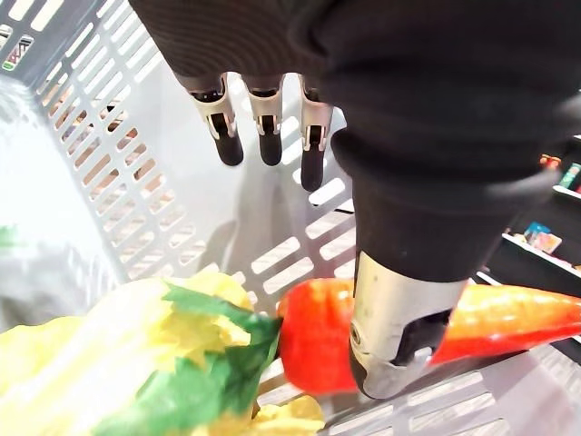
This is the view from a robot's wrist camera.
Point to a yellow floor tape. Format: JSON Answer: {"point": null}
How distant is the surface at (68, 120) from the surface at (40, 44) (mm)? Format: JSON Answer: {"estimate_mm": 70}
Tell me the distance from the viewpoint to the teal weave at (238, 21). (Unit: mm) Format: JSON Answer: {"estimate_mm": null}
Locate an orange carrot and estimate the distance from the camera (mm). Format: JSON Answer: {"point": [312, 340], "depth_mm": 112}
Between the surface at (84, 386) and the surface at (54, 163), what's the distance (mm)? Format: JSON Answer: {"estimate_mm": 240}
